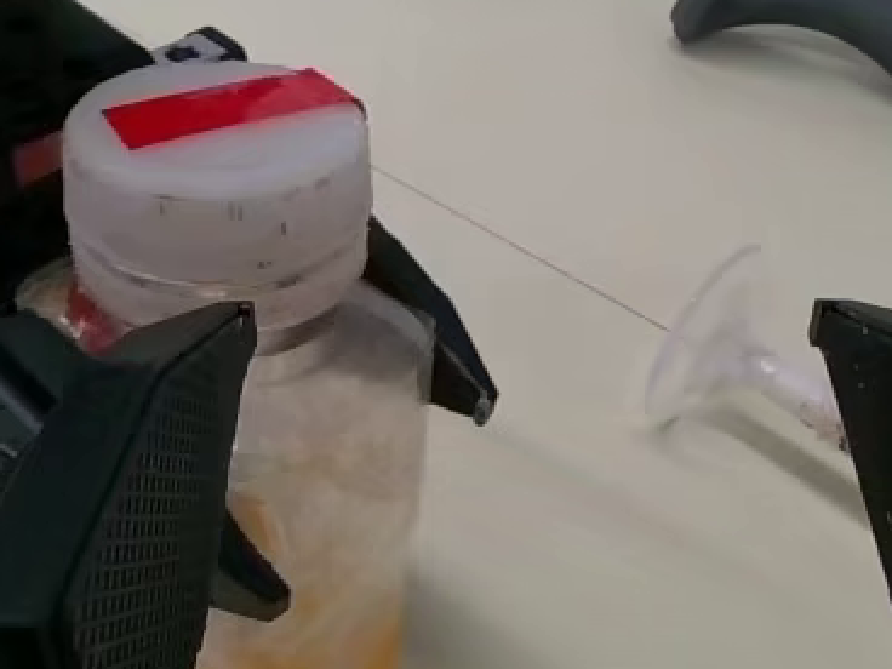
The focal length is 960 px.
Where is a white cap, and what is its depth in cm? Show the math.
Location: (248, 209)
Edge pixels: (66, 195), (369, 195)
Span in pixels = 369 − 66 = 303 px
Real span ≈ 3.8 cm
Depth = focal length × real span ÷ span in pixels = 960 × 3.8 ÷ 303 = 12.0 cm
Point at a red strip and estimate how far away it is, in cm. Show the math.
Location: (275, 95)
Edge pixels: (113, 128), (342, 88)
Span in pixels = √((342 − 113)² + (128 − 88)²) = 232 px
Real span ≈ 3.2 cm
Depth = focal length × real span ÷ span in pixels = 960 × 3.2 ÷ 232 = 13.2 cm
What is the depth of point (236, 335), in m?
0.096
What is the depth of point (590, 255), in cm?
41.5
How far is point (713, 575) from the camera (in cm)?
28.1
